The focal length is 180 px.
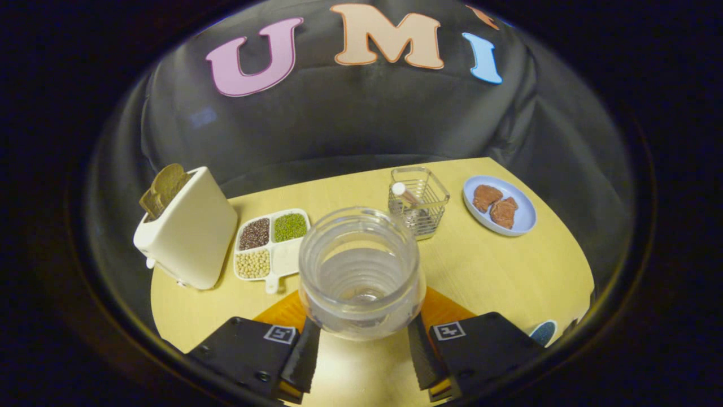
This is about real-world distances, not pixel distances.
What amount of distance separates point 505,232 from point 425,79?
1.715 feet

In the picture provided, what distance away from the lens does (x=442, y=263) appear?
27.6 cm

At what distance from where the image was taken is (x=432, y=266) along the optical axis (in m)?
0.27

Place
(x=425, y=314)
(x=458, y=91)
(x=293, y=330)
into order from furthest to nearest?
(x=458, y=91) → (x=425, y=314) → (x=293, y=330)

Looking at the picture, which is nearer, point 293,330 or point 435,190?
point 293,330

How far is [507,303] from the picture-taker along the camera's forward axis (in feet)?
0.67

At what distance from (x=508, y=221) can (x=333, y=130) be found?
20.38 inches

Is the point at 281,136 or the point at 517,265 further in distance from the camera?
the point at 281,136

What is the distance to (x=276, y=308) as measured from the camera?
0.306 feet

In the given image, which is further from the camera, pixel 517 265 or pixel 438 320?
pixel 517 265

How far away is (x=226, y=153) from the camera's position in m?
0.41

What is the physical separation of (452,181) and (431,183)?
8.06 inches

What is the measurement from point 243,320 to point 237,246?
256 millimetres

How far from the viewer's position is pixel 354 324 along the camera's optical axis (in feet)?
0.26

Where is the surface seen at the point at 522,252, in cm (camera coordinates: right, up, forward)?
(33.2, -10.4, 28.0)

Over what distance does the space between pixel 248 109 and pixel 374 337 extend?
0.57m

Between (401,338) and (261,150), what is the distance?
59.3 centimetres

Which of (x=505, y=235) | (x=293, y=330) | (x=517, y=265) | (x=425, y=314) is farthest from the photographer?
(x=505, y=235)

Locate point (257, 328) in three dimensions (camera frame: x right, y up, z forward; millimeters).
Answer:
(-55, -69, 63)

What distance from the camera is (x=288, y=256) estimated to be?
262 mm

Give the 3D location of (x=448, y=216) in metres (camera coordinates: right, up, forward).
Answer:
(0.169, -0.014, 0.357)

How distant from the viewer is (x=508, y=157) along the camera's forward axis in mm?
643

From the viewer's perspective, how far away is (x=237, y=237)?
10.91 inches
